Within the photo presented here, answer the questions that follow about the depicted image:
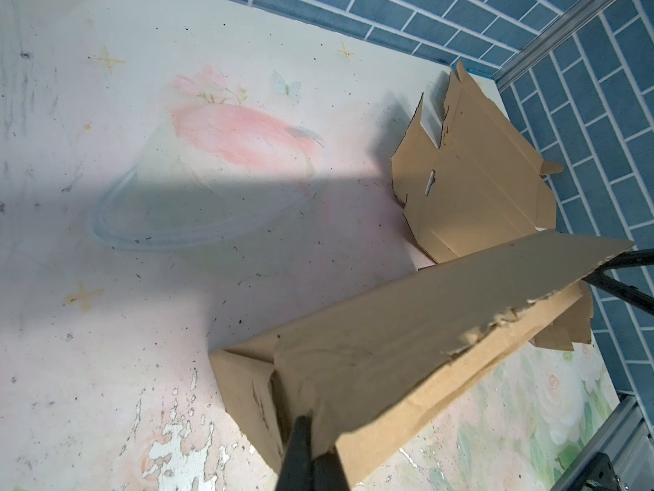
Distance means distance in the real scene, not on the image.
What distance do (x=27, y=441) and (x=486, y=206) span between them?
2.120 ft

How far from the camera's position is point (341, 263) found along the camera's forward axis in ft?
1.102

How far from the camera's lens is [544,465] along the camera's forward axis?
0.411 metres

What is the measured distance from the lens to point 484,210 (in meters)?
0.528

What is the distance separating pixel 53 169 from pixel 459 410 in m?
0.500

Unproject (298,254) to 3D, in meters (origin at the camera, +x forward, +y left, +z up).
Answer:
(0.310, 0.034, -0.011)

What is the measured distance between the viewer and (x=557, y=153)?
69.8cm

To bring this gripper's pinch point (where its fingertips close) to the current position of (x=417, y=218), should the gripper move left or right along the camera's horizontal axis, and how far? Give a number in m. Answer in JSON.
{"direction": "right", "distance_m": 0.140}

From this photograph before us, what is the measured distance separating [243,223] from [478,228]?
0.409m

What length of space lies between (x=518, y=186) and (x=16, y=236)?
77.7 cm

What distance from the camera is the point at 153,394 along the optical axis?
20.5cm

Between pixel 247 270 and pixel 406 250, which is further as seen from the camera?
pixel 406 250

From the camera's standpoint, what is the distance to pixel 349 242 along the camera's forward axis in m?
0.352

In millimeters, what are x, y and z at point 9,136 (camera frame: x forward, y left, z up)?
(213, 258, 84)

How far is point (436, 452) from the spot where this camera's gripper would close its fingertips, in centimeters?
32.1

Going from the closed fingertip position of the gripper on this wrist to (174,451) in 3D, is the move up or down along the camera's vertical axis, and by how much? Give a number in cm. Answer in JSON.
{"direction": "down", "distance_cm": 9.6}

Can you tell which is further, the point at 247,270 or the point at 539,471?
the point at 539,471

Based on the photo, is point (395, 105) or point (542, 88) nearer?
point (395, 105)

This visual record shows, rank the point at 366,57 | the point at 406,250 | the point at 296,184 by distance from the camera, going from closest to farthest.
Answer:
1. the point at 296,184
2. the point at 406,250
3. the point at 366,57

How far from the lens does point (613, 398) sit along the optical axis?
0.570 metres

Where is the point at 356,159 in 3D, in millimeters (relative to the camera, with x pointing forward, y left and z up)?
(404, -40, 111)

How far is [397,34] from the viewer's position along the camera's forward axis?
55.6 cm

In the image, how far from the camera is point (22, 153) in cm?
21.3

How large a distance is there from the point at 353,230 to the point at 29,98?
332 millimetres

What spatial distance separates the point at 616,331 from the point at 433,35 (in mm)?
693

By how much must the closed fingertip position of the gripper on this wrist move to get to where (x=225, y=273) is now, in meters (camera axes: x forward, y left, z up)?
(0.173, 0.094, 0.032)

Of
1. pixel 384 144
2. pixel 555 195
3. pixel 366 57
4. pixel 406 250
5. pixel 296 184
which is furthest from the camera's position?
pixel 555 195
